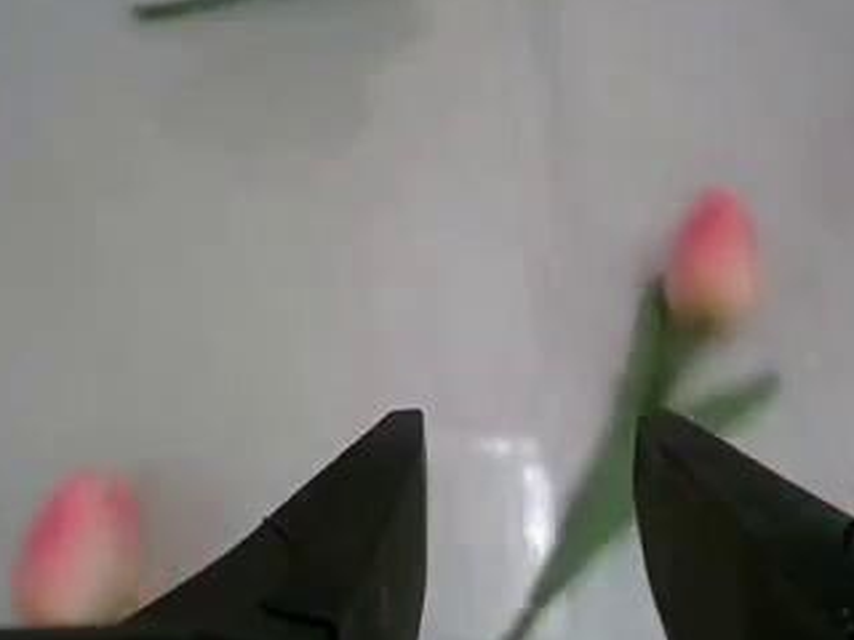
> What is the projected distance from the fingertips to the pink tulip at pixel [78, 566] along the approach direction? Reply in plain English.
The gripper's remaining advance to be level with the pink tulip at pixel [78, 566] is 3.7 in.
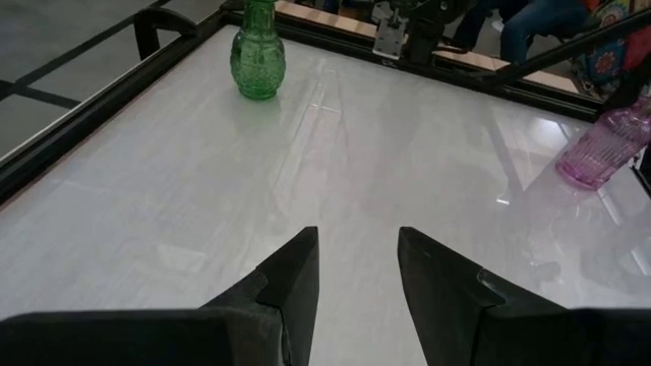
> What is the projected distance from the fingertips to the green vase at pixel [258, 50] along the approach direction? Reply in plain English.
The gripper's remaining advance to be level with the green vase at pixel [258, 50] is 13.9 in.
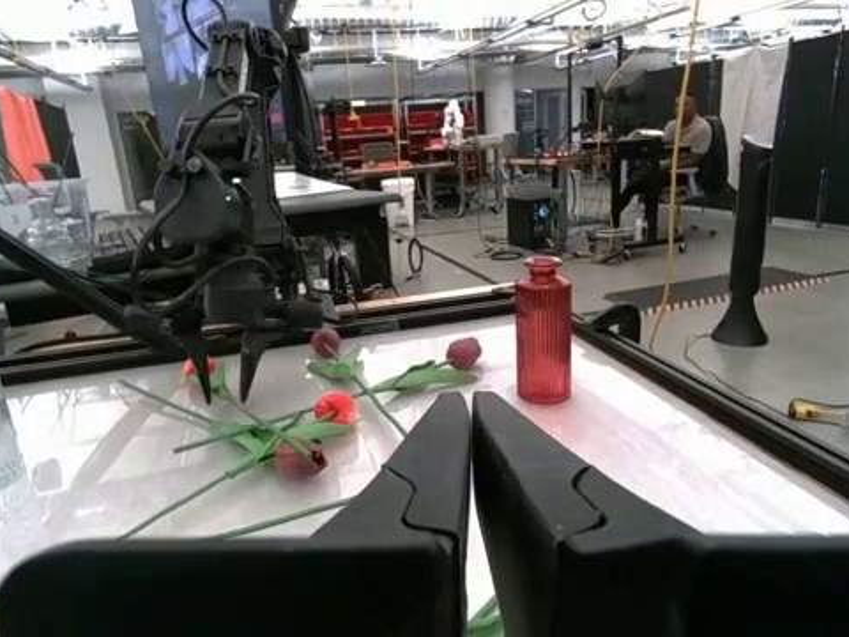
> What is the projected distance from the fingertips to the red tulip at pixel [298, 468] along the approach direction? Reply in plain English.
The gripper's remaining advance to be level with the red tulip at pixel [298, 468] is 10.6 in.
